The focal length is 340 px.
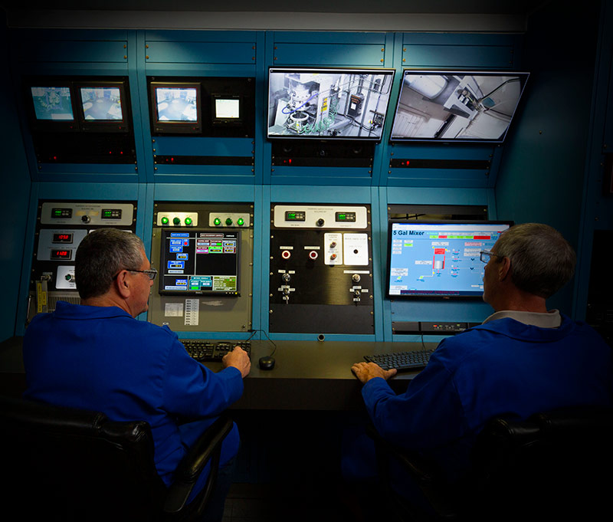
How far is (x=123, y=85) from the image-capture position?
1.94 m

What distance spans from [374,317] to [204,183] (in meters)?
1.30

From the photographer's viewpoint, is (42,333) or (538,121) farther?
(538,121)

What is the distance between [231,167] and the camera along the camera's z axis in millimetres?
2078

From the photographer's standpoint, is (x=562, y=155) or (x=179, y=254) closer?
(x=562, y=155)

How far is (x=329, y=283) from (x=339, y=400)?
0.72 metres

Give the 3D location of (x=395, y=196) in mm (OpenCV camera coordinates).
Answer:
(554, -400, 2123)

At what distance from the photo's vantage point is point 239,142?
204 centimetres

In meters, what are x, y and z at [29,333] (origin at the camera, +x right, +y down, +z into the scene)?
(-0.82, 0.21, 1.01)

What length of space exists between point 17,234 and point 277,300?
1529mm

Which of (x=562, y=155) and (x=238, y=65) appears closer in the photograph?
(x=562, y=155)

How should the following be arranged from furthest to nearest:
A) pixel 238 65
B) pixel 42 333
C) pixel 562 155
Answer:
pixel 238 65, pixel 562 155, pixel 42 333

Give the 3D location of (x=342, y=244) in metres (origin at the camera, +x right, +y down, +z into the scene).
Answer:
(0.21, -0.10, 2.04)

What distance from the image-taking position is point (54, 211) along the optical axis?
204cm

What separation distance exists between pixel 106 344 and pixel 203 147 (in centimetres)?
144

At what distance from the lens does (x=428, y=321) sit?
6.43 ft

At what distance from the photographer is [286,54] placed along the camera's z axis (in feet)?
6.34

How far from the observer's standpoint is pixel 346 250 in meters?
2.03

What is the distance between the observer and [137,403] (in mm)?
946

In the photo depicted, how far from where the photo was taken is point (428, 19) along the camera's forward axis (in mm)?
1943

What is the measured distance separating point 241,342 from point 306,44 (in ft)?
5.51

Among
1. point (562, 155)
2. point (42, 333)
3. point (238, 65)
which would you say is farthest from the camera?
point (238, 65)

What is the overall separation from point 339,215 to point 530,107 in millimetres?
1195
